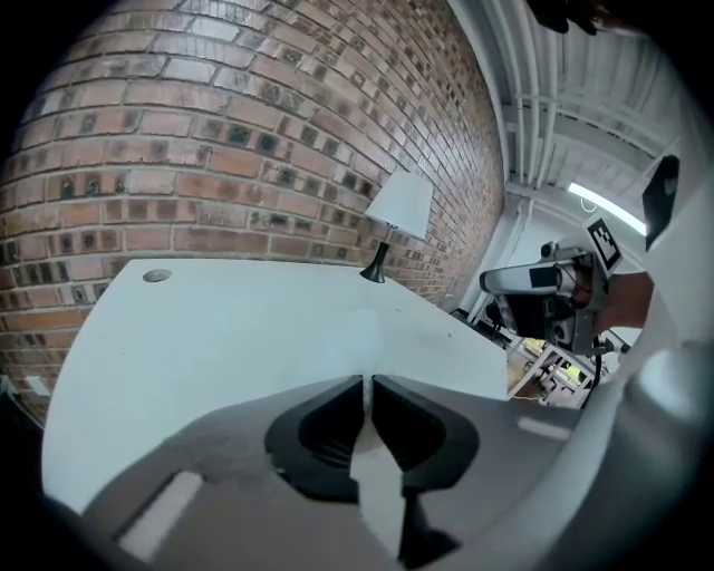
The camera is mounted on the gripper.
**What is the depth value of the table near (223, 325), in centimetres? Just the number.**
18.8

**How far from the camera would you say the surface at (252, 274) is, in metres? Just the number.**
0.334

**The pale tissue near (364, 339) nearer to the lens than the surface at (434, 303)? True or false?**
True.

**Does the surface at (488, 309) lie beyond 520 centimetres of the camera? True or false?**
False.

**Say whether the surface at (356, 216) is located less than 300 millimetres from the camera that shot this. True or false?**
False.

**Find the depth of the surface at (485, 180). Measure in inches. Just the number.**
47.3

